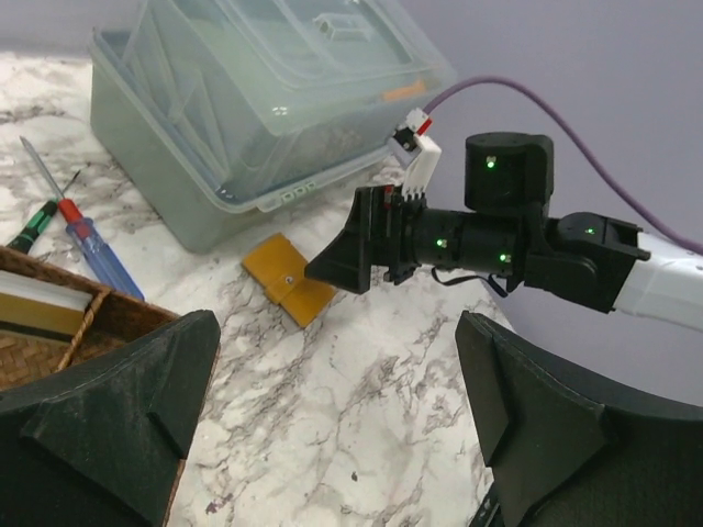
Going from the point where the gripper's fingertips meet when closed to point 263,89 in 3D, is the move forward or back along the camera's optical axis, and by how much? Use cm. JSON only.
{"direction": "forward", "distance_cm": 18.2}

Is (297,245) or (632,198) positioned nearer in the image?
(297,245)

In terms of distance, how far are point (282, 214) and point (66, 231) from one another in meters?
0.252

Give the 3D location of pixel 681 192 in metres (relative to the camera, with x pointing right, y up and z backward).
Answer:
(0.465, 0.108, -0.606)

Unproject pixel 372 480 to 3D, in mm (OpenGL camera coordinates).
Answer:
(19, -228, -462)

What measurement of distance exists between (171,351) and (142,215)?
1.259 feet

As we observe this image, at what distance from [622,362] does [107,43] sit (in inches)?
32.80

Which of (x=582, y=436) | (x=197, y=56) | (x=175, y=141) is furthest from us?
(x=175, y=141)

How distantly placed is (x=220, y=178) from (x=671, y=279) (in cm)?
37.0

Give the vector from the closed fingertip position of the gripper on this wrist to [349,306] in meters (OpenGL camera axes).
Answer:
(0.000, -0.031, -0.417)

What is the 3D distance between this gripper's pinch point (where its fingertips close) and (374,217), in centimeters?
25.6

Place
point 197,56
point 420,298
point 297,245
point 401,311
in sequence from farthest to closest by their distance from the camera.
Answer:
1. point 420,298
2. point 401,311
3. point 297,245
4. point 197,56

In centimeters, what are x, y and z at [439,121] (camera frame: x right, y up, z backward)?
(15.4, 26.9, -78.3)

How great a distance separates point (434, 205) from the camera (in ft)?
2.734

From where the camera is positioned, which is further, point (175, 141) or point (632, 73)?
point (632, 73)

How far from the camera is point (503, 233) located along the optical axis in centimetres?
37.4

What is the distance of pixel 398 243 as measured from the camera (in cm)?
41.0

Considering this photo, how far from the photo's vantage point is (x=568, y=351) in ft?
2.513

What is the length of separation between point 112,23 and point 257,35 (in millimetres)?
127

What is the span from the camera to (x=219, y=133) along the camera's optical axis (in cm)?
35.2

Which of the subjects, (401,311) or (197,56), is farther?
(401,311)

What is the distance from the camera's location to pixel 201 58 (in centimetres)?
33.5

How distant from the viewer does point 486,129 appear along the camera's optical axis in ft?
2.423

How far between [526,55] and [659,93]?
0.196 metres

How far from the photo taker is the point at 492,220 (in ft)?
1.251

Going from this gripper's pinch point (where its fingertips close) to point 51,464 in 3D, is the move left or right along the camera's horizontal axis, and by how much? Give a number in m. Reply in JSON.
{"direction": "left", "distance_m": 0.044}

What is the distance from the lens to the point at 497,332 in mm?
122
